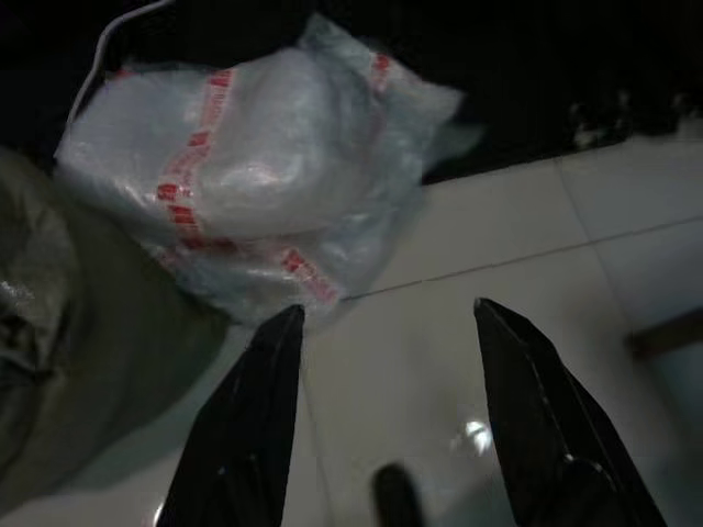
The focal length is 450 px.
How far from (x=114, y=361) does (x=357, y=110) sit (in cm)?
45.9

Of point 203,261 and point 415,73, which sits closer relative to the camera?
point 203,261

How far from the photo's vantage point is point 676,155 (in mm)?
882

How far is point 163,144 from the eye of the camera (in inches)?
24.78

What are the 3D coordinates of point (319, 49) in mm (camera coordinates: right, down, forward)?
(-70, -420, 886)

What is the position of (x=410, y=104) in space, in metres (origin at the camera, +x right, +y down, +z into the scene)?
(0.108, -0.311, 0.883)

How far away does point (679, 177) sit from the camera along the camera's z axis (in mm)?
868

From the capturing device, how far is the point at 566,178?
2.868 ft

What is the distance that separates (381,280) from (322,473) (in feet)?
1.068

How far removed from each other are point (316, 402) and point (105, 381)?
1.029 ft

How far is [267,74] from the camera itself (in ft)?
1.973

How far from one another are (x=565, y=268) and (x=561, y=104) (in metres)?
0.338

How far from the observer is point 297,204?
0.578 m

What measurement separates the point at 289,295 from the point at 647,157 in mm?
744

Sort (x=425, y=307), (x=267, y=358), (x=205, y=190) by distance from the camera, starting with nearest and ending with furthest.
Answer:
1. (x=267, y=358)
2. (x=205, y=190)
3. (x=425, y=307)

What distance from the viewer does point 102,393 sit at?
20.94 inches

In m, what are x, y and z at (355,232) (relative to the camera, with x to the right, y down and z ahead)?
(0.001, -0.054, 0.772)

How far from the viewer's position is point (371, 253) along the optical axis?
0.785 meters

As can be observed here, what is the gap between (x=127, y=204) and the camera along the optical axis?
0.606m

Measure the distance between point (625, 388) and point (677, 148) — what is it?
48.2 centimetres

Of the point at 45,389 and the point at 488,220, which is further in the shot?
the point at 488,220

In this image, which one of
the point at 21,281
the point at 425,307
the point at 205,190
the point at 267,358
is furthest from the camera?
the point at 425,307
